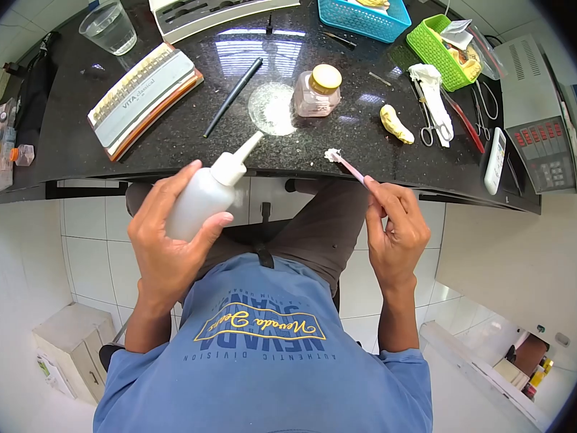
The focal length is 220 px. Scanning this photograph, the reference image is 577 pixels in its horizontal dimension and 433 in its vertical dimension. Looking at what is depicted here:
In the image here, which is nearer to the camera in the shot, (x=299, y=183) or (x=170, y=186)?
(x=170, y=186)

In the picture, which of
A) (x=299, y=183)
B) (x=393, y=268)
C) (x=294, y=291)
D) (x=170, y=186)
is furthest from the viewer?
(x=299, y=183)

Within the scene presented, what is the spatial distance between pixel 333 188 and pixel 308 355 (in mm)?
453

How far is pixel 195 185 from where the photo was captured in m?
0.185

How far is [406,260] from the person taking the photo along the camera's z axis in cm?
22.3

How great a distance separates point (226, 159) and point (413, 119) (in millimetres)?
275

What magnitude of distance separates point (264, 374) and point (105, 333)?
1284 mm

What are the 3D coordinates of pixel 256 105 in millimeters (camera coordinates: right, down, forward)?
(-37, -134, 241)

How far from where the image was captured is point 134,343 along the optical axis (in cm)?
23.7

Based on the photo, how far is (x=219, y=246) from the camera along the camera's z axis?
60.1 cm

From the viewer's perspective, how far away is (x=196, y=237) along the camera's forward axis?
193mm

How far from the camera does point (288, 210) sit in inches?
40.85

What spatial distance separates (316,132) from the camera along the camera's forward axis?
0.254m

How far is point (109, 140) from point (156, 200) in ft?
0.424

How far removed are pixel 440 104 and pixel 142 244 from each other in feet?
1.469

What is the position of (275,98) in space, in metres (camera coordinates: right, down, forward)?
(-0.014, -0.142, 0.242)

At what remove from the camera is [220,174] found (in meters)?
0.186

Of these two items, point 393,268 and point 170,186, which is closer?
point 170,186

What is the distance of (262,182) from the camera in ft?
3.206

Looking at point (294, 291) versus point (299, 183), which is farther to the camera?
point (299, 183)

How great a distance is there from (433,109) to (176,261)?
1.355ft

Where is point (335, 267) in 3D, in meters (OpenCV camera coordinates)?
(0.118, 0.125, 0.529)

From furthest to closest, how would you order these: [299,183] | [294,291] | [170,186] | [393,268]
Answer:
[299,183], [294,291], [393,268], [170,186]
